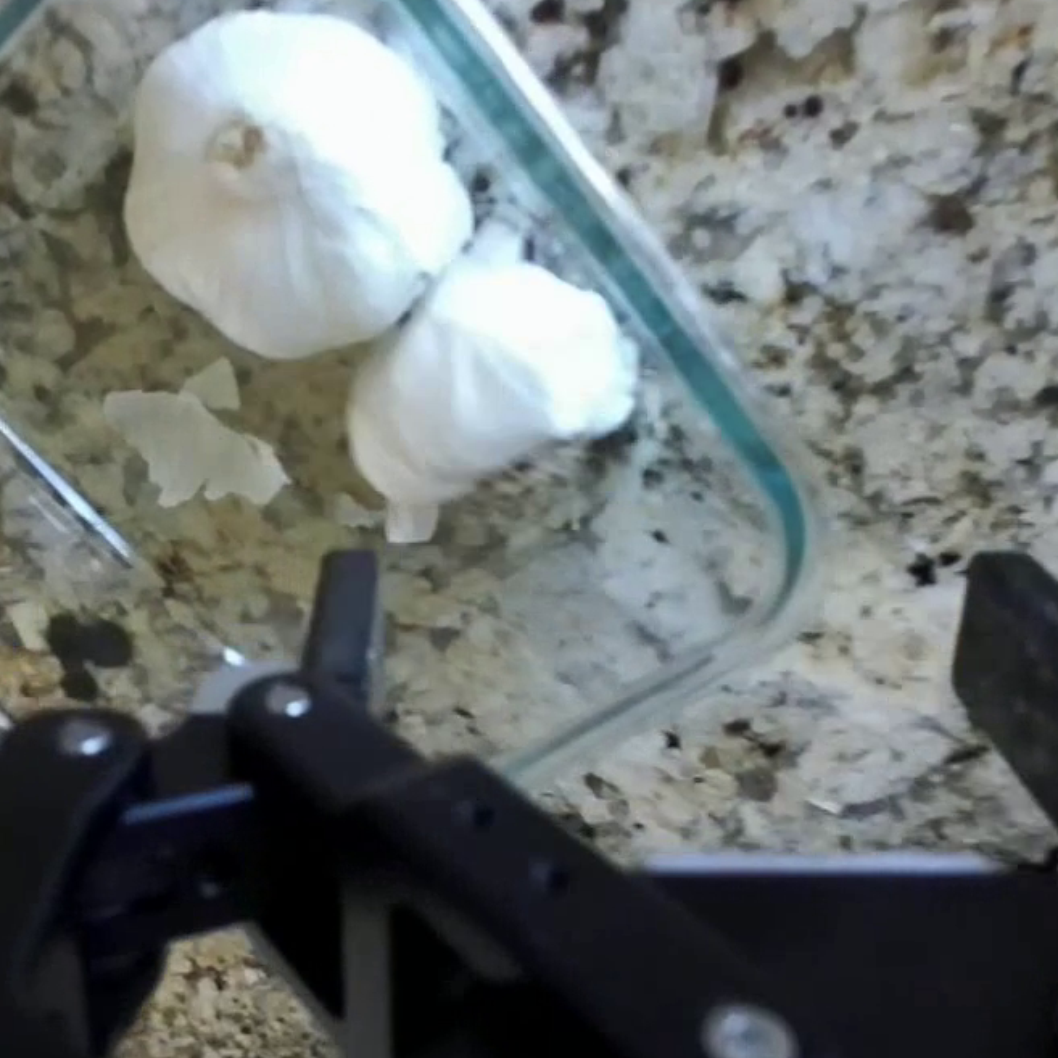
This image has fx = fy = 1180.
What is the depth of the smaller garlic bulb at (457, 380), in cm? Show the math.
Real span: about 5.6 cm
Endpoints: (349, 442), (602, 297)
Apparent span = sqrt((602 - 349)^2 + (442 - 297)^2) = 292 px
Depth = focal length * real span / apparent span = 1180 * 5.6 / 292 = 22.6 cm
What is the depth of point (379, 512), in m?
0.274
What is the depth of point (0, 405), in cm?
27.3
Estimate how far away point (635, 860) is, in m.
0.316
